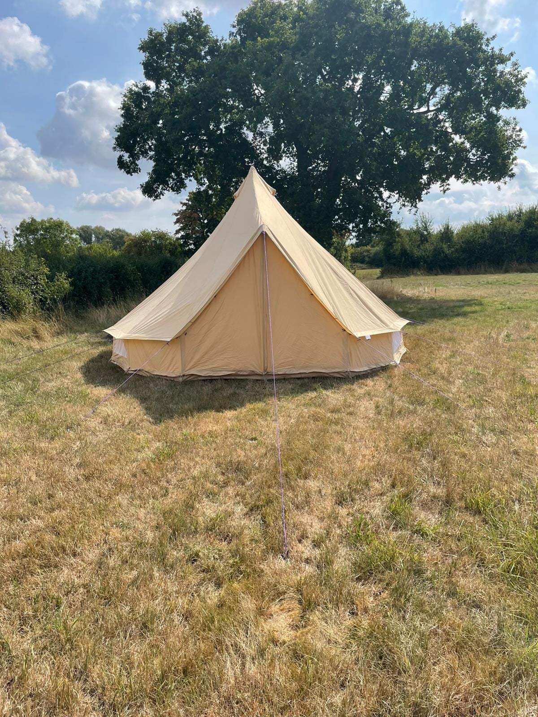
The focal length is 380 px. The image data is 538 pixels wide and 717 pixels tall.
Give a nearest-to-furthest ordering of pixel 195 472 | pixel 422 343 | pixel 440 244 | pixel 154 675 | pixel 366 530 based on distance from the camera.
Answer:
pixel 154 675
pixel 366 530
pixel 195 472
pixel 422 343
pixel 440 244

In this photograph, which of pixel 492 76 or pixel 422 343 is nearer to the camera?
pixel 422 343

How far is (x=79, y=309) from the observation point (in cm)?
988

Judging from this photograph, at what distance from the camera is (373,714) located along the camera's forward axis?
1.30m

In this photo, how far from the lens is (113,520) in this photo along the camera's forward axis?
2.33m

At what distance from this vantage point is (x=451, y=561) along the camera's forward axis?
195cm

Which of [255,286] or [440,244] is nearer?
[255,286]

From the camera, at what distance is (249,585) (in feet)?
6.02

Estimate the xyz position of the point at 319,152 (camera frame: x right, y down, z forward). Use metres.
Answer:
(1.60, -6.49, 12.09)

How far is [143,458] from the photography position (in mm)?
3070

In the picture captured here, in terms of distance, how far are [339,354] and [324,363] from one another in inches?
8.7

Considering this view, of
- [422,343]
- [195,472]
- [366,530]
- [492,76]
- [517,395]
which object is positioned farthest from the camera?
[492,76]

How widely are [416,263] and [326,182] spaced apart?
629 inches

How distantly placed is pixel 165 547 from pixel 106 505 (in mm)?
620

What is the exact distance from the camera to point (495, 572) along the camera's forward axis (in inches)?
73.8

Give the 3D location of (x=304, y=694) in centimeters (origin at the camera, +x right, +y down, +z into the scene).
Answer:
(13, 119, 136)

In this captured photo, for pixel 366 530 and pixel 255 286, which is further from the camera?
pixel 255 286

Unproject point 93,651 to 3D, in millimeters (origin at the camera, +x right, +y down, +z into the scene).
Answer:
(-696, 1160, 1518)

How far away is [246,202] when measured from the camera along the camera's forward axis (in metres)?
5.77

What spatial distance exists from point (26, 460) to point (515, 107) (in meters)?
14.6

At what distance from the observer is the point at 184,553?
206cm

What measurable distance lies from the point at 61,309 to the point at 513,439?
8988mm

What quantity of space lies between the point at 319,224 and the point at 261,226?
8.22m
